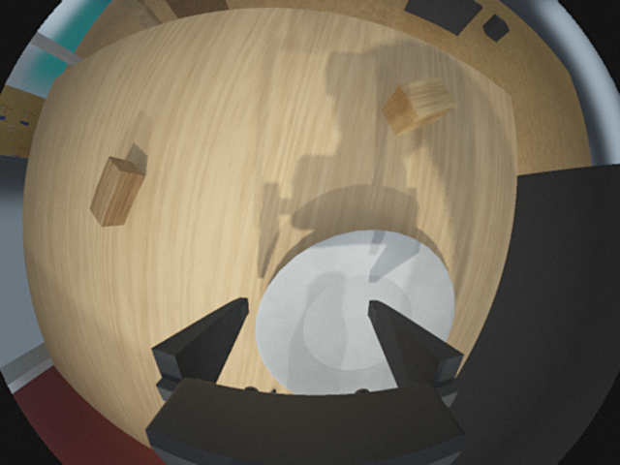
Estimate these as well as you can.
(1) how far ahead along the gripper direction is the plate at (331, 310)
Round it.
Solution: The plate is 3 cm ahead.
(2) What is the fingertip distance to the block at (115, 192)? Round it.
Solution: I'd put it at 22 cm.
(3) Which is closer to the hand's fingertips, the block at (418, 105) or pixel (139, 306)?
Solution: The block at (418, 105), it's closer.
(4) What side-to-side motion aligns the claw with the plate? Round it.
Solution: 2 cm to the right, approximately.
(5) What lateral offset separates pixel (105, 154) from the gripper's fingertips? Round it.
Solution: Roughly 28 cm to the left for pixel (105, 154).
